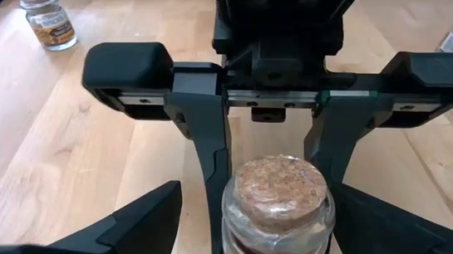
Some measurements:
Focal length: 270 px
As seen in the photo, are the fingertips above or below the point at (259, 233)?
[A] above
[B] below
A
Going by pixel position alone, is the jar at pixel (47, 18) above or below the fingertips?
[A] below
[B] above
B
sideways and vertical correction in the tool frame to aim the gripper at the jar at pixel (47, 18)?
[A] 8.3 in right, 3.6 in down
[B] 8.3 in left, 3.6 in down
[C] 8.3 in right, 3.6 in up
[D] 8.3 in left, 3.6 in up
D
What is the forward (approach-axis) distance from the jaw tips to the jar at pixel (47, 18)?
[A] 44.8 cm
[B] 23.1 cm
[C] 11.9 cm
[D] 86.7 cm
B
